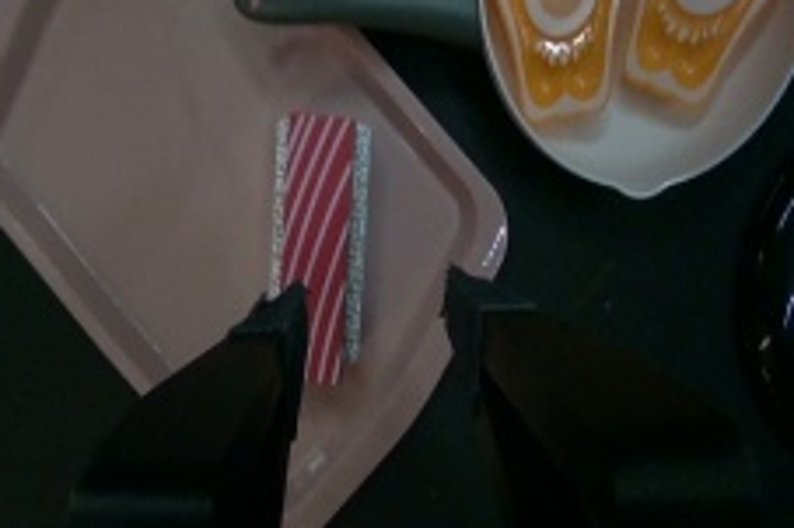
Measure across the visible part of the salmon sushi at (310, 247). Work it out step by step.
Real size ≈ 3.6 cm
Edge pixels: (275, 246), (366, 251)
Apparent size = √((366 - 275)² + (251 - 246)²) = 91 px
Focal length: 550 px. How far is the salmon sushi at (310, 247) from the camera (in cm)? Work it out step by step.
Depth = focal length · real size / apparent size = 550 · 3.6 / 91 = 21.8 cm
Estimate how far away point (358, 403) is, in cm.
24.5
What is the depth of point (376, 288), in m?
0.238
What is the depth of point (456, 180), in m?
0.225
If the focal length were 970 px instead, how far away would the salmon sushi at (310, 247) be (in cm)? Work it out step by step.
Depth = focal length · real size / apparent size = 970 · 3.6 / 91 = 38.4 cm
